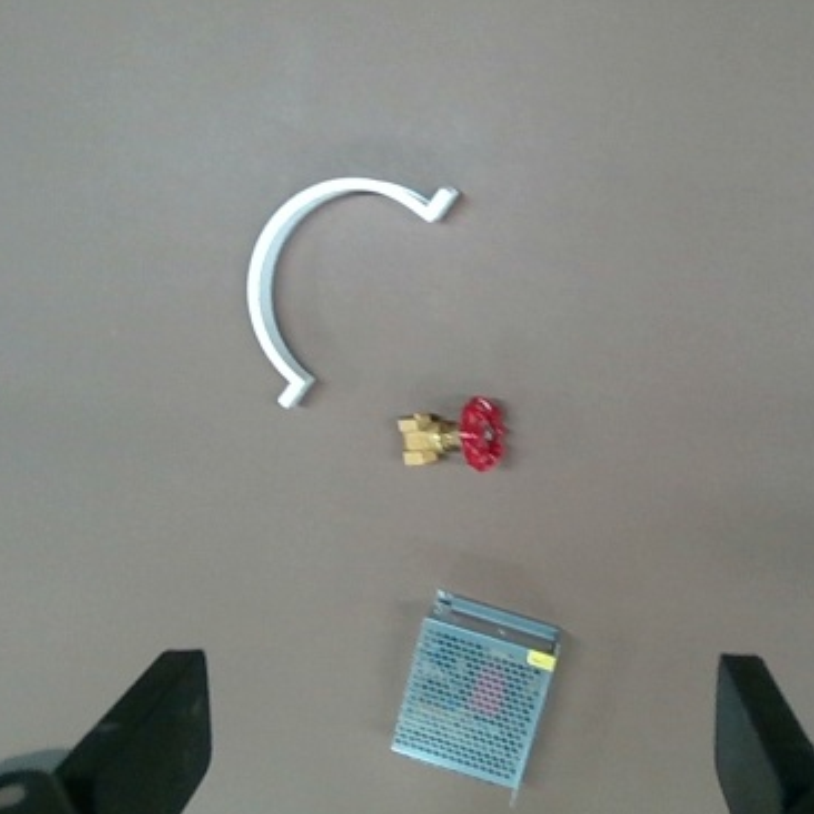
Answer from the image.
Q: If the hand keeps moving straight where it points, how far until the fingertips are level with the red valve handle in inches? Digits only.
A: 17.1
